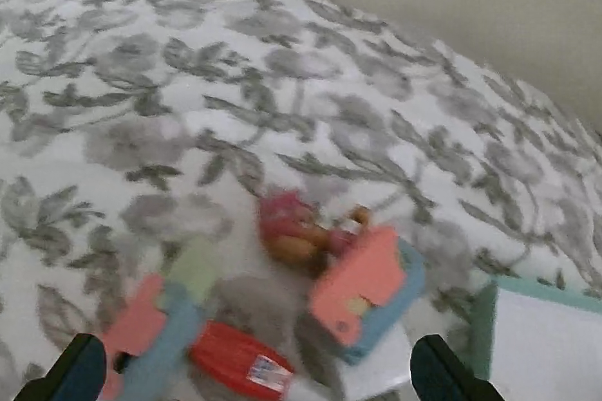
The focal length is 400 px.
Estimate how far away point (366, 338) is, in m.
0.170
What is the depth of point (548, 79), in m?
0.380
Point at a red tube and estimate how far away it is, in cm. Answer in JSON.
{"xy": [241, 360], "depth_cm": 18.5}
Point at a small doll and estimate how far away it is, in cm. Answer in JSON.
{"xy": [300, 230], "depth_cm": 21.0}
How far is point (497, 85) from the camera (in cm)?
35.4
